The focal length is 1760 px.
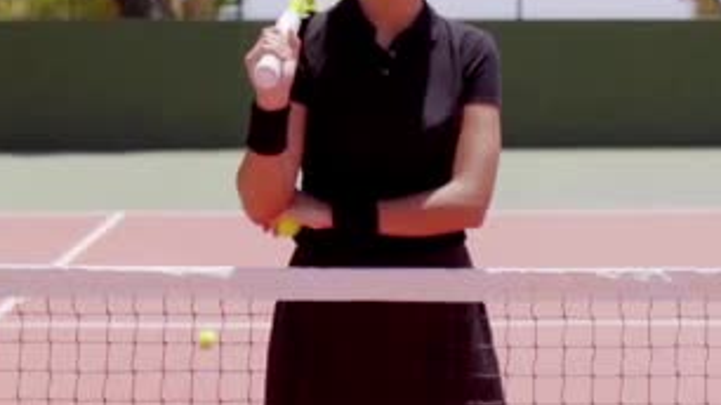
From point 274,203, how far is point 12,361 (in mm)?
4325

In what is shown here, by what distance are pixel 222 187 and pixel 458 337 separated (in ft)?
38.4

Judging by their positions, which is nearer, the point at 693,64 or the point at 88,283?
the point at 88,283

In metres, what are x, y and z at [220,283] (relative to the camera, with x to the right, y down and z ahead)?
(-0.24, 0.14, 3.02)

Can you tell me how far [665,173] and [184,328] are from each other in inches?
348

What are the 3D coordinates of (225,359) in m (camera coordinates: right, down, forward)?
(-0.52, 0.61, 6.84)

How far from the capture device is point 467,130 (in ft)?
8.90

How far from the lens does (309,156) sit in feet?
8.97

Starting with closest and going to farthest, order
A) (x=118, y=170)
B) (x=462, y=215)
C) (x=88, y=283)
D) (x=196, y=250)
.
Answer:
(x=462, y=215) < (x=88, y=283) < (x=196, y=250) < (x=118, y=170)

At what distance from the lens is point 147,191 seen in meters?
14.1

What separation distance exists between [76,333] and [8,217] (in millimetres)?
5793

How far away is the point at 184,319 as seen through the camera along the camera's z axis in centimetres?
767

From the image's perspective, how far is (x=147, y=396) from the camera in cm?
622

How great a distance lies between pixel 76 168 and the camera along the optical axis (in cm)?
1621

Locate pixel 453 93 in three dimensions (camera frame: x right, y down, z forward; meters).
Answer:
(0.14, -0.17, 2.72)

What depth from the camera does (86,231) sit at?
1142 cm

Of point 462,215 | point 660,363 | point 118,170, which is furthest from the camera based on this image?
point 118,170

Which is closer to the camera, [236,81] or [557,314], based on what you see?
[557,314]

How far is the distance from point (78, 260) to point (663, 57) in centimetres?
953

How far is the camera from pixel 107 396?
20.2ft

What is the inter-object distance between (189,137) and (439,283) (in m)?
15.6

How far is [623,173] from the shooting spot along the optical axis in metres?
15.5

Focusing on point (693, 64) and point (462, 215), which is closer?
point (462, 215)
